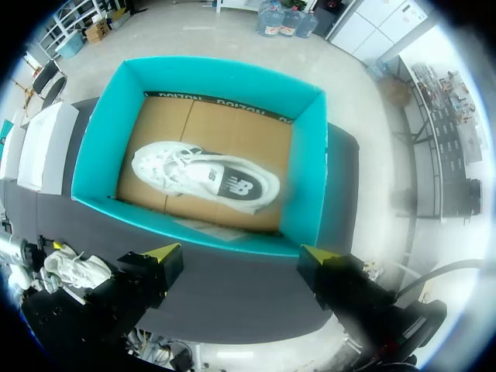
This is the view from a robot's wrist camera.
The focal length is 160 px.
Operator: To reach the teal shoebox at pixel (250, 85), which vertical direction in the picture must the white shoe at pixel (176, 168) travel?
Robot: up
Operator: Does the white shoe span less than 3.1 cm in width?
Robot: no
